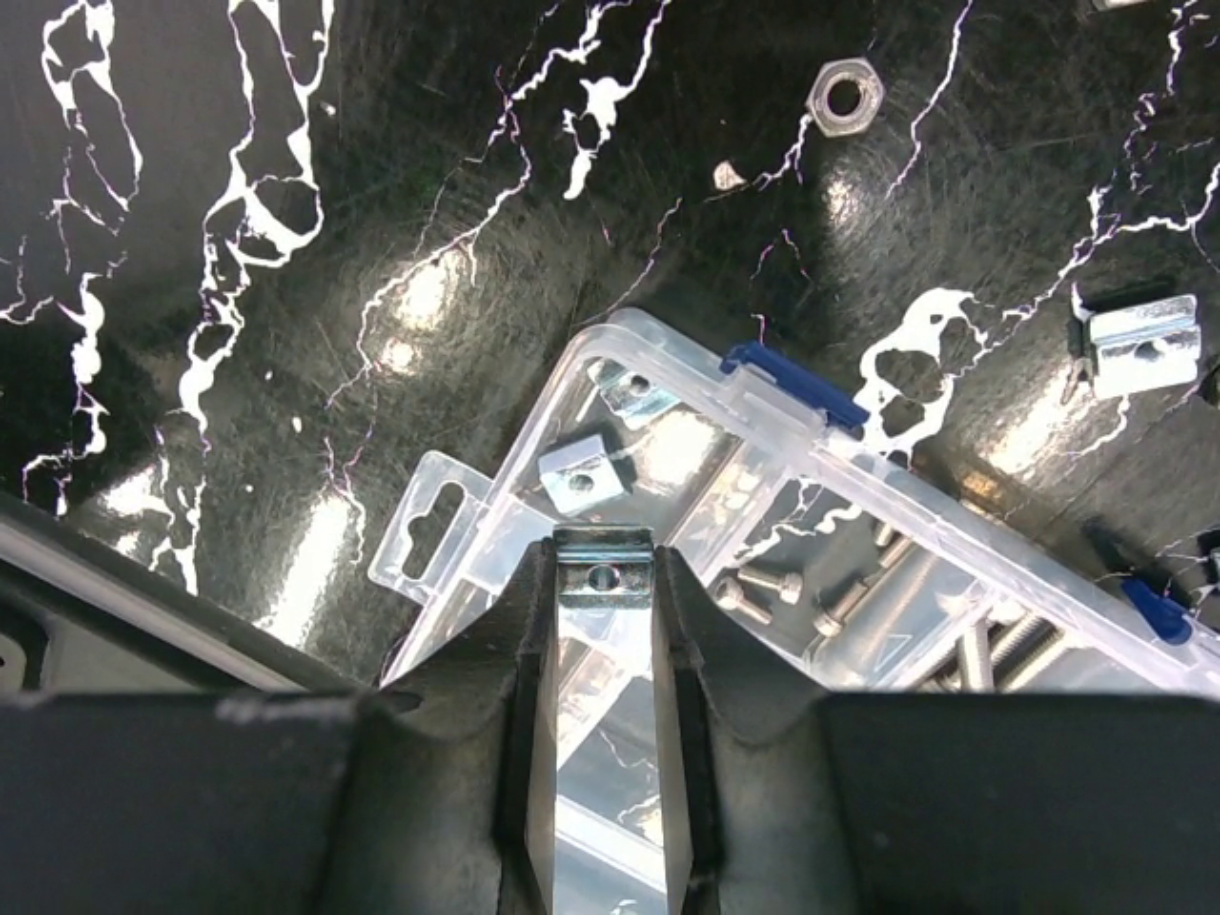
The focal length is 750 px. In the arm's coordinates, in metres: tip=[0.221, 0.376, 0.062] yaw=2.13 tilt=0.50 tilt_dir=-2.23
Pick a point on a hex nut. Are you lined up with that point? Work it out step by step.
Hex nut: pixel (835, 124)
Going straight down, the gripper lands at: (608, 562)
Offset right in the picture ≈ 0.040 m
Offset up in the picture ≈ 0.080 m
Picture right, in the arm's axes = (cos(yaw), sin(yaw)) = (cos(2.13), sin(2.13)) = (-0.531, 0.848)
Picture up, in the arm's axes = (-sin(yaw), cos(yaw)) = (-0.848, -0.531)
Move = offset right · picture right + offset up · picture up = 0.040 · (-0.531, 0.848) + 0.080 · (-0.848, -0.531) = (-0.089, -0.009) m
Target = tip + move = (0.221, 0.376) + (-0.089, -0.009) = (0.132, 0.367) m
Distance to move = √((-0.089)² + (-0.009)²) = 0.089 m
Lined up (within 0.02 m)? 0.089 ≥ 0.02, so no
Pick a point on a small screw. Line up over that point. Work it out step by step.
Small screw: pixel (790, 582)
Going straight down, the gripper lands at: (608, 562)
Offset right in the picture ≈ 0.039 m
Offset up in the picture ≈ -0.030 m
Picture right, in the arm's axes = (cos(yaw), sin(yaw)) = (cos(2.13), sin(2.13)) = (-0.531, 0.848)
Picture up, in the arm's axes = (-sin(yaw), cos(yaw)) = (-0.848, -0.531)
Move = offset right · picture right + offset up · picture up = 0.039 · (-0.531, 0.848) + (-0.030) · (-0.848, -0.531) = (0.005, 0.049) m
Target = tip + move = (0.221, 0.376) + (0.005, 0.049) = (0.226, 0.425) m
Distance to move = √(0.005² + 0.049²) = 0.049 m
Already lined up (within 0.02 m)? 0.049 ≥ 0.02, so no
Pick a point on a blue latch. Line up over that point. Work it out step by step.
Blue latch: pixel (814, 391)
Going straight down, the gripper lands at: (608, 562)
Offset right in the picture ≈ 0.037 m
Offset up in the picture ≈ 0.033 m
Picture right, in the arm's axes = (cos(yaw), sin(yaw)) = (cos(2.13), sin(2.13)) = (-0.531, 0.848)
Picture up, in the arm's axes = (-sin(yaw), cos(yaw)) = (-0.848, -0.531)
Move = offset right · picture right + offset up · picture up = 0.037 · (-0.531, 0.848) + 0.033 · (-0.848, -0.531) = (-0.048, 0.014) m
Target = tip + move = (0.221, 0.376) + (-0.048, 0.014) = (0.173, 0.390) m
Distance to move = √((-0.048)² + 0.014²) = 0.050 m
Already lined up (within 0.02 m)? 0.050 ≥ 0.02, so no
